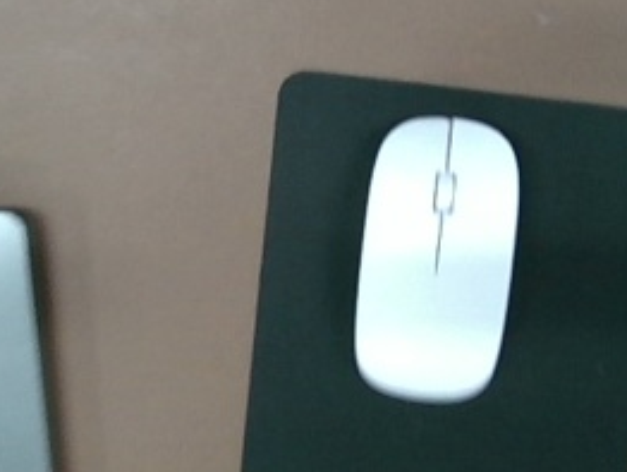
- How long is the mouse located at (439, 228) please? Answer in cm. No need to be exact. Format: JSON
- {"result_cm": 12}
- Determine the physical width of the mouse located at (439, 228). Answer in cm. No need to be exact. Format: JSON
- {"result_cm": 6}
